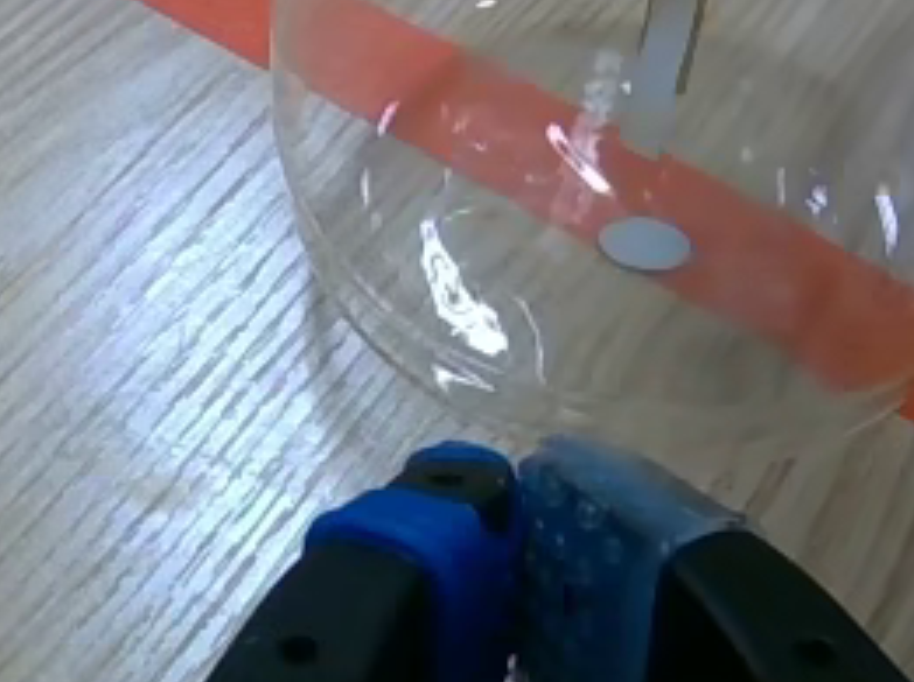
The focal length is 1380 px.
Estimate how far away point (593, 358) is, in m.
0.178
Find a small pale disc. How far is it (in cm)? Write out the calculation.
Pixel: (642, 243)
Opposite edges: (600, 244), (691, 244)
Span in pixels = 691 - 600 = 91 px
Real span ≈ 1.2 cm
Distance from the camera = focal length × real span / span in pixels = 1380 × 1.2 / 91 = 18.2 cm
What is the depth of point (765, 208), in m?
0.191
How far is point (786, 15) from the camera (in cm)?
21.0
